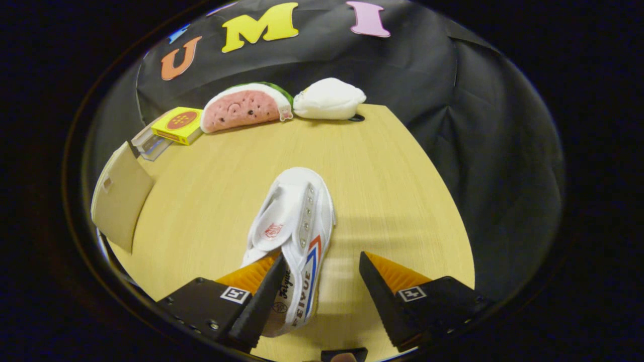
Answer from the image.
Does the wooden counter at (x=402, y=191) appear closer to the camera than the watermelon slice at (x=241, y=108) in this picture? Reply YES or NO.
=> YES.
